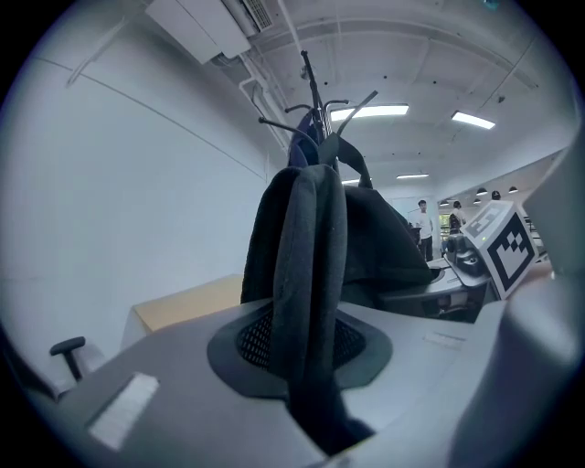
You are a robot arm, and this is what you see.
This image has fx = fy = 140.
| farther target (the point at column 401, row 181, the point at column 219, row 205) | point at column 401, row 181 |
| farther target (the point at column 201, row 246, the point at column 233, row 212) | point at column 233, row 212 |
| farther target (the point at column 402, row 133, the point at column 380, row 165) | point at column 380, row 165 |
